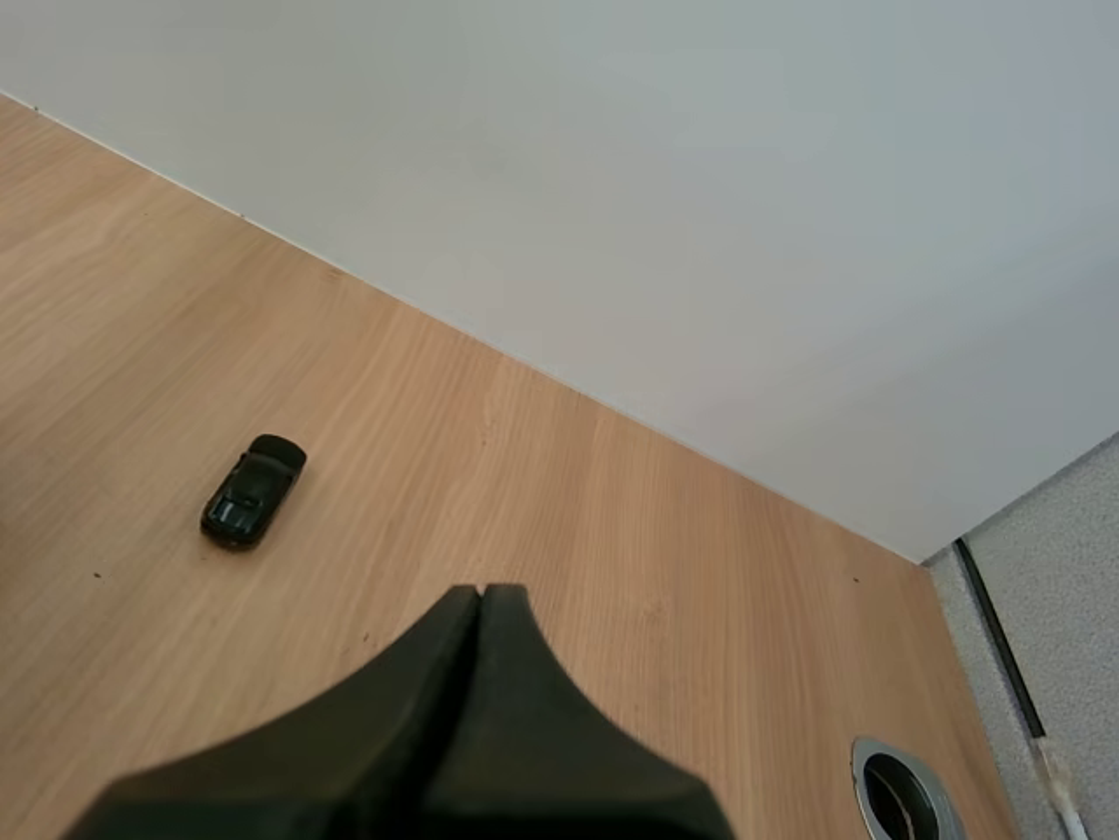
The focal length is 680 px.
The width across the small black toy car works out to 27 mm.
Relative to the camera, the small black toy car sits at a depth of 303 mm.
